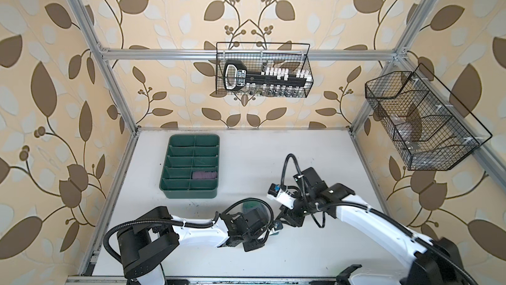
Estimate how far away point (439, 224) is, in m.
0.766
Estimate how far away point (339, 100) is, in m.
1.127
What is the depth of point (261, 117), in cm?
121.0
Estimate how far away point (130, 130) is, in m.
1.239
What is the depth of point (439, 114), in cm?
71.9
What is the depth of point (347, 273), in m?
0.673
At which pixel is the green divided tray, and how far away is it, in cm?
(191, 153), 104.8 cm
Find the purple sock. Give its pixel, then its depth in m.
(197, 174), 0.982 m
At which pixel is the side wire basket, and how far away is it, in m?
(432, 130), 0.737 m
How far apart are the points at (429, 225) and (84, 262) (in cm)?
124.4
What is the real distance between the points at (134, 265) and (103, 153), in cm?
70.2
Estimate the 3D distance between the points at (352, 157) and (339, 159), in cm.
6.2
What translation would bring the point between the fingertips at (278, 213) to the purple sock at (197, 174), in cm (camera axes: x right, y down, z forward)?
-31.0, -12.1, 16.1
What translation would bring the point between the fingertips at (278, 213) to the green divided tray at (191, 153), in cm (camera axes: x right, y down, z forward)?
-34.8, -21.3, 22.6
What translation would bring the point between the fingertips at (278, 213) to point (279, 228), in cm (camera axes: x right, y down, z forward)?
-1.5, 2.9, -7.8
